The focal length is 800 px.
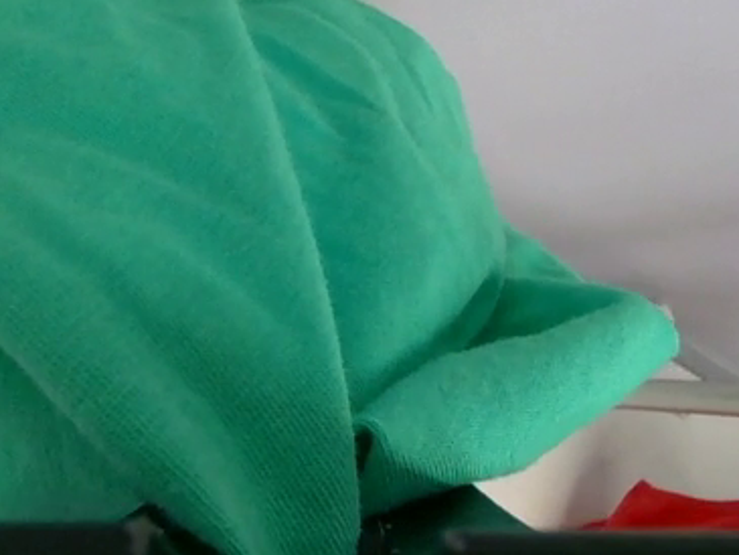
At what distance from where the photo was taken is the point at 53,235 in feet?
0.274

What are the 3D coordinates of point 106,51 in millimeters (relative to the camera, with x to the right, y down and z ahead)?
(-34, -29, 102)

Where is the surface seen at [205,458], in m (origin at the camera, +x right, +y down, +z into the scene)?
(-0.016, 0.017, 0.076)

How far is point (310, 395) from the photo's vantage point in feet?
0.266

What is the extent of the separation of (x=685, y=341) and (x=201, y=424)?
827mm

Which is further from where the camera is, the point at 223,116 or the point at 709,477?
the point at 709,477

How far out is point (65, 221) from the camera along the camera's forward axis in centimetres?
8.5

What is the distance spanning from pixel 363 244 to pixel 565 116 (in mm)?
453

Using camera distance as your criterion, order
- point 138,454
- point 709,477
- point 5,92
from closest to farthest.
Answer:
point 138,454 → point 5,92 → point 709,477

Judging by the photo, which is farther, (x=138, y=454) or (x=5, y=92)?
(x=5, y=92)

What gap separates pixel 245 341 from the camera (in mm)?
83

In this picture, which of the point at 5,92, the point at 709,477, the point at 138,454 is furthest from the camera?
the point at 709,477

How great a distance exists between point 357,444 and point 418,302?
1.11 inches

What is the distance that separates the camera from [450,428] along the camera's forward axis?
8.7 cm

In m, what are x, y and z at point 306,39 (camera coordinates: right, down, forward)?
(-0.010, -0.036, 0.122)

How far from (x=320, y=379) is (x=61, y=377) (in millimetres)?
26

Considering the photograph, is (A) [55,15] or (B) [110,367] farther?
(A) [55,15]

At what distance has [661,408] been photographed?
0.578m

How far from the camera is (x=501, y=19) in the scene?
0.460 metres

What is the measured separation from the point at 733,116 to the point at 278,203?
45.8 centimetres

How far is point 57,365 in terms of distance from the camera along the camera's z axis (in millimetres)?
77

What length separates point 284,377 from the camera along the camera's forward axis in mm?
82
